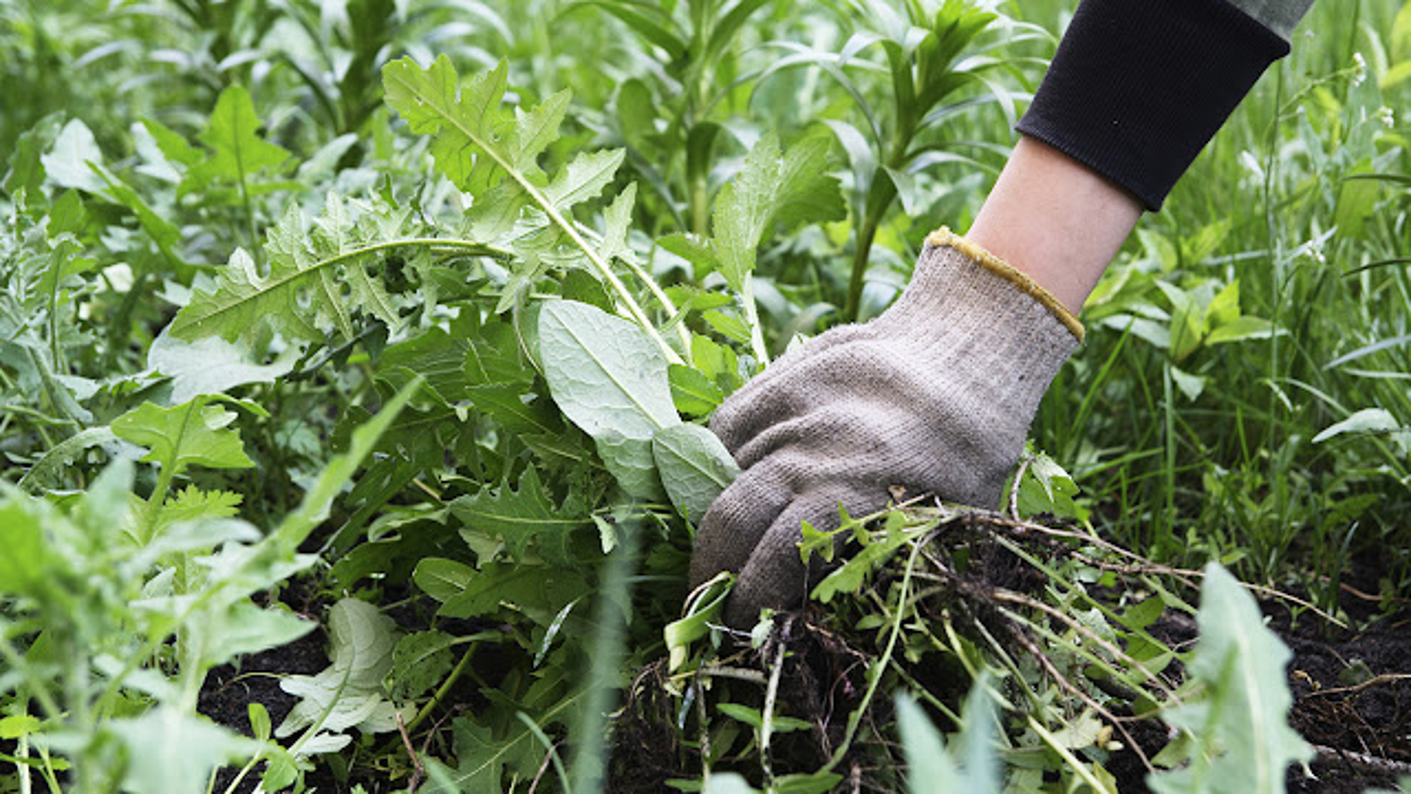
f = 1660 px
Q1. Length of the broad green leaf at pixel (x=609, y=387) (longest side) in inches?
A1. 3.6

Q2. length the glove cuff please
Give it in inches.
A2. 3.1

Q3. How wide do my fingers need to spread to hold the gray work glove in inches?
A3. 3.7

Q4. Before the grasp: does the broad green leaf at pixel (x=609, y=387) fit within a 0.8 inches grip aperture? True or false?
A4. False

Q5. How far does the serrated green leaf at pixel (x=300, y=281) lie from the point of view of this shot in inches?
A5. 29.7

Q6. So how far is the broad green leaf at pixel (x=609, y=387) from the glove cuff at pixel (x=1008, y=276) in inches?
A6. 7.0

